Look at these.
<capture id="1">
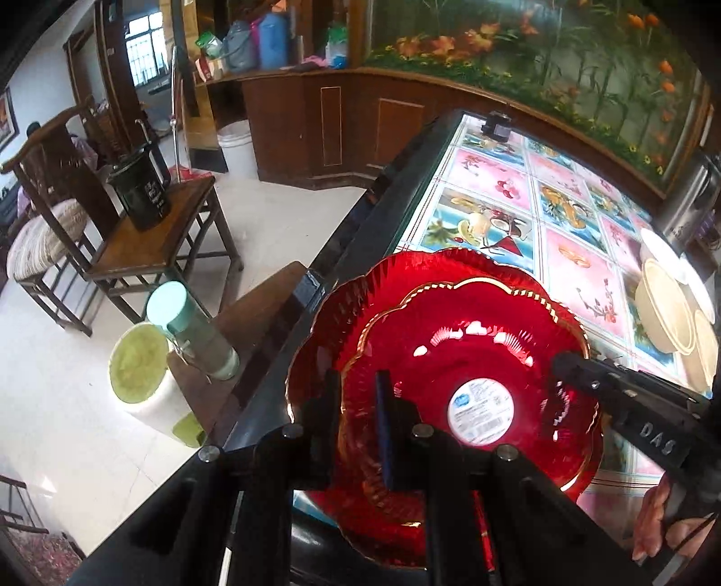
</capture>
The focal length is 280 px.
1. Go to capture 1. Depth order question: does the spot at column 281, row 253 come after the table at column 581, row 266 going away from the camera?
Yes.
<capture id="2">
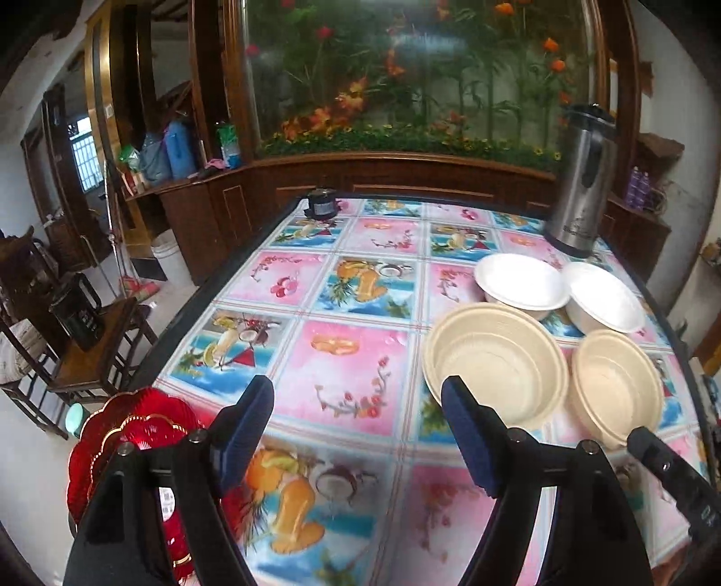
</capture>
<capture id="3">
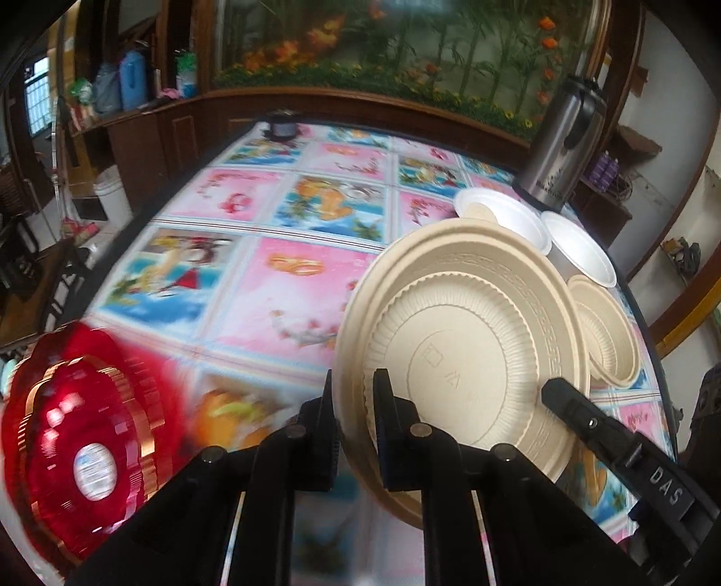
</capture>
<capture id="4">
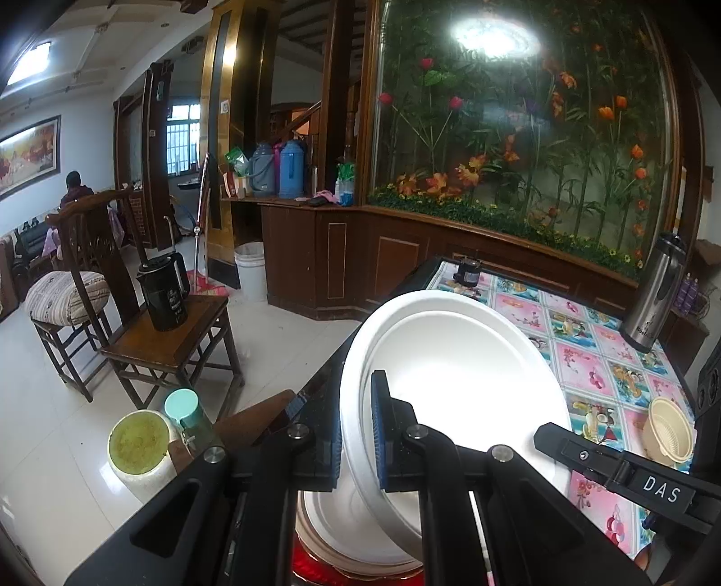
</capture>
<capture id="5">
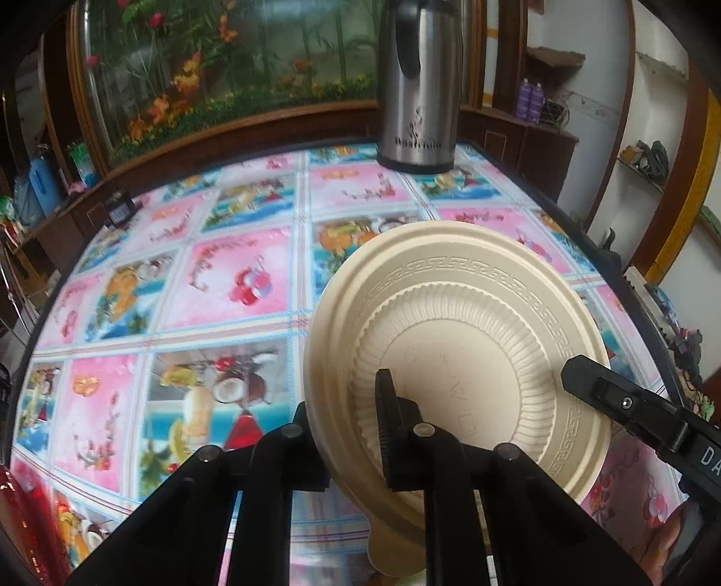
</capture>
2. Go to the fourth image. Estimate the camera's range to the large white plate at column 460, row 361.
Approximately 166 millimetres.
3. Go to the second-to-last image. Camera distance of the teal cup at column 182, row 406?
Approximately 353 millimetres.
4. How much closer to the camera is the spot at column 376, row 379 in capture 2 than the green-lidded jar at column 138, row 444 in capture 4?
248 millimetres.
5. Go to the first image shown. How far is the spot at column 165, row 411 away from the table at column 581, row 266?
Approximately 853 millimetres.
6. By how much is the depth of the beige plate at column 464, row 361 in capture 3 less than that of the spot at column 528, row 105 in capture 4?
735 millimetres.
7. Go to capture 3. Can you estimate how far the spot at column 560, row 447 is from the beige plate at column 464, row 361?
Approximately 80 millimetres.
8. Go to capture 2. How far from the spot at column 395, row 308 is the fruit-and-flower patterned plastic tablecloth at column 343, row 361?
Approximately 99 millimetres.
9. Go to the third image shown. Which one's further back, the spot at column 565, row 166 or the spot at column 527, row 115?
The spot at column 527, row 115.
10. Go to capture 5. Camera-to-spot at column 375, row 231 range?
Approximately 281 millimetres.
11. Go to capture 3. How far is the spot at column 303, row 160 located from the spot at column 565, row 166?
Approximately 476 millimetres.
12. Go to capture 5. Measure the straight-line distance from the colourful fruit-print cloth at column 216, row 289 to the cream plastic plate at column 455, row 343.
Approximately 210 millimetres.
